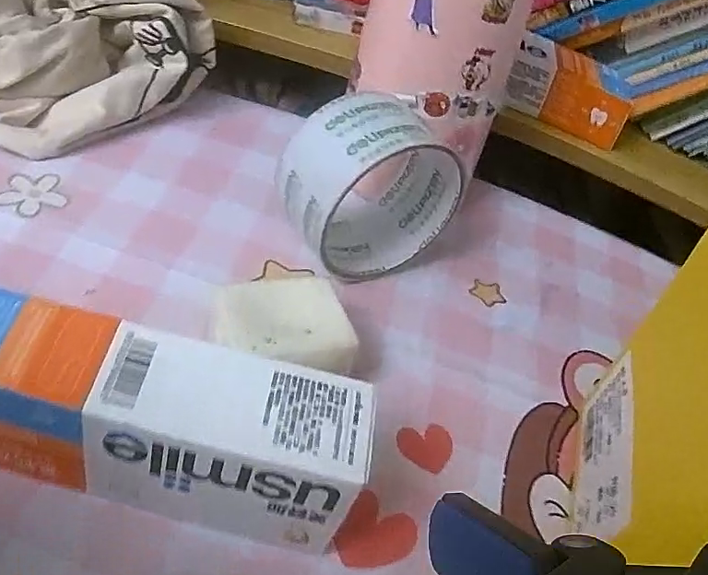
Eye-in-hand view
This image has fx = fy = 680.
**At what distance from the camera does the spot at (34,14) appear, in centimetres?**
Approx. 35 cm

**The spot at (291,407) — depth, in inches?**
Approx. 8 in

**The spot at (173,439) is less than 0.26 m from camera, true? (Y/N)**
Y

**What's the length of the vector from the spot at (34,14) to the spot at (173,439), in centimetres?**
Approx. 29 cm

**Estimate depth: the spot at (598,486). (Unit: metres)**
Approx. 0.26 m

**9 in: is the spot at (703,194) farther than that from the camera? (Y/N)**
Y

